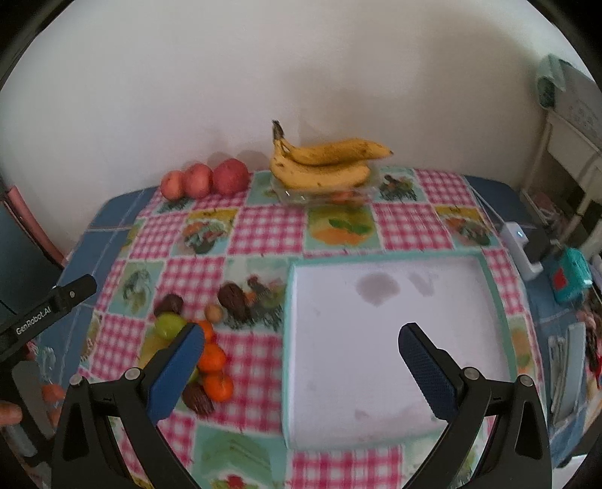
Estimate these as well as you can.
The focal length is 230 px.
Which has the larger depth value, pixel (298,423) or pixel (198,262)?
pixel (198,262)

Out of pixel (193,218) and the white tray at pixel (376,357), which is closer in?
white tray at pixel (376,357)

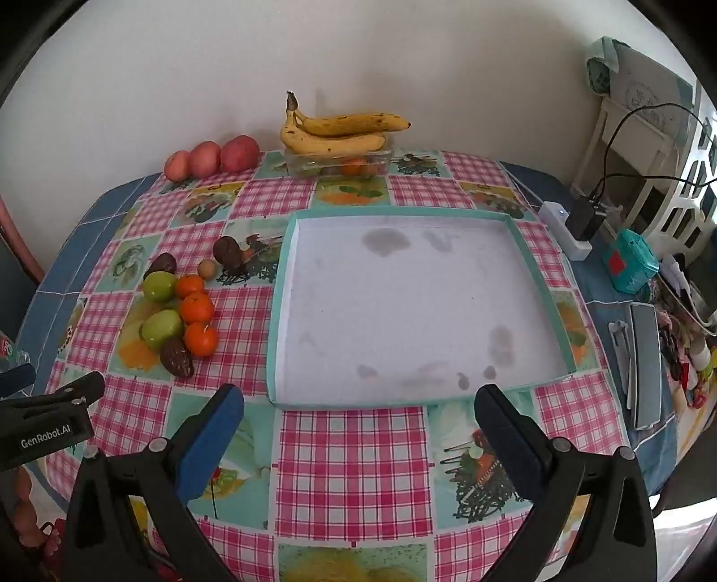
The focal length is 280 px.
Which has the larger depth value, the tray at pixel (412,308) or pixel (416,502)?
tray at pixel (412,308)

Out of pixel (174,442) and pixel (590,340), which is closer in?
pixel (174,442)

